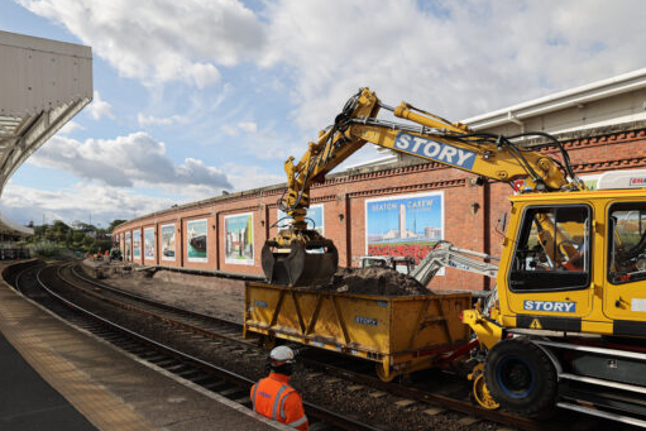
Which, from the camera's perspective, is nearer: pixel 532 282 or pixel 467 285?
pixel 532 282

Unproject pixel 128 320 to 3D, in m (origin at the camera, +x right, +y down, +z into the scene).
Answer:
(-5.91, 3.32, 15.07)

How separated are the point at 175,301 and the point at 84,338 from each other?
808 centimetres

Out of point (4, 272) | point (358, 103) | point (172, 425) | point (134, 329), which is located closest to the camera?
point (172, 425)

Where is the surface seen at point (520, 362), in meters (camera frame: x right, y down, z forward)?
(2.56, 1.90, 5.68)

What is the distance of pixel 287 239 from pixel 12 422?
4991mm

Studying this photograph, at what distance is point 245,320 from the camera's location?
34.0ft

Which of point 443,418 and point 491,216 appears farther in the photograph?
point 491,216

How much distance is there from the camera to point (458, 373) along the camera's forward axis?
784 centimetres

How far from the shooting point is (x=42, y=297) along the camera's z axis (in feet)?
73.3

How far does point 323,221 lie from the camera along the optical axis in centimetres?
2107

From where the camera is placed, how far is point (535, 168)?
6.72 m

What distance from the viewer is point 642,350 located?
4.80 meters

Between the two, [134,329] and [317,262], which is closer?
[317,262]

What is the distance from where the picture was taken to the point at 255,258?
25297 mm

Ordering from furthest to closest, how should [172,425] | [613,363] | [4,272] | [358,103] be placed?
1. [4,272]
2. [358,103]
3. [172,425]
4. [613,363]

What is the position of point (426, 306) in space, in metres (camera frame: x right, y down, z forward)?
(1.72, 1.51, 7.47)

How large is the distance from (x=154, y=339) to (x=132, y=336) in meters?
0.53

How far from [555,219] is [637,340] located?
171cm

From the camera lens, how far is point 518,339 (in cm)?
561

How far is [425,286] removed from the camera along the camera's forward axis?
8571mm

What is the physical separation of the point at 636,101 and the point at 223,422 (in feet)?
73.1

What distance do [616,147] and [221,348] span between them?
421 inches
